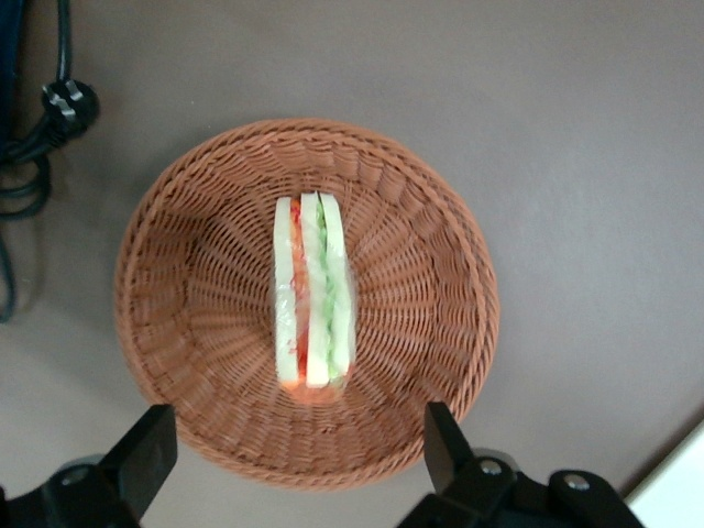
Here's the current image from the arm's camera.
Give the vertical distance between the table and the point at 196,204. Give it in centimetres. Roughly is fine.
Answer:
3
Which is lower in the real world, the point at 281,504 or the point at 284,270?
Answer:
point at 281,504
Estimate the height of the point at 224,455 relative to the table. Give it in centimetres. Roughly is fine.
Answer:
5
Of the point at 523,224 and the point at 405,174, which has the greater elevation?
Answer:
point at 405,174
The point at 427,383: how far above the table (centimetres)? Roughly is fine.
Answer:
3
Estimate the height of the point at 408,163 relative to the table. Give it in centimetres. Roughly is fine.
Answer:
5
